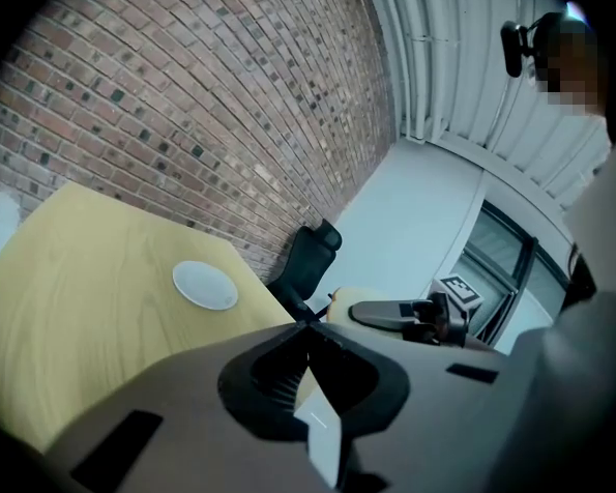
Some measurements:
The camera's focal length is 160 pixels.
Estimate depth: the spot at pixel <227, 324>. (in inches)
11.0
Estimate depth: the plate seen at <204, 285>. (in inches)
12.5
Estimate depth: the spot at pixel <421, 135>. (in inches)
48.6
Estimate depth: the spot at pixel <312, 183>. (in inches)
42.7
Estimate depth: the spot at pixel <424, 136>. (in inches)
49.5
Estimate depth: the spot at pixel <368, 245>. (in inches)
57.5
